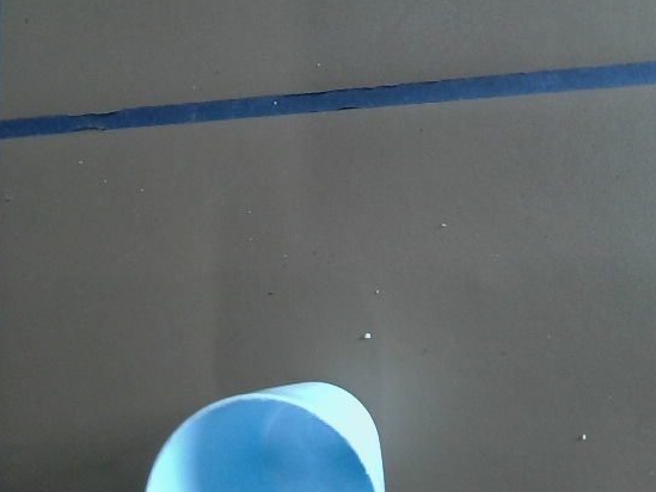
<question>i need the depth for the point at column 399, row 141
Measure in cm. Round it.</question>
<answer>From where the picture was taken, the point at column 399, row 141 is about 25 cm away.</answer>
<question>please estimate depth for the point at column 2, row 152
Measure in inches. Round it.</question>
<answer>In camera coordinates, the point at column 2, row 152 has a depth of 12 in.</answer>
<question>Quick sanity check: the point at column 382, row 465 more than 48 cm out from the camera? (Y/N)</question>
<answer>N.</answer>
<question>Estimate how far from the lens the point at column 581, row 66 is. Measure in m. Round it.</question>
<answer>Seen from the camera, the point at column 581, row 66 lies at a depth of 0.24 m.</answer>
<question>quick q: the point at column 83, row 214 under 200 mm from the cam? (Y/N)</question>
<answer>N.</answer>
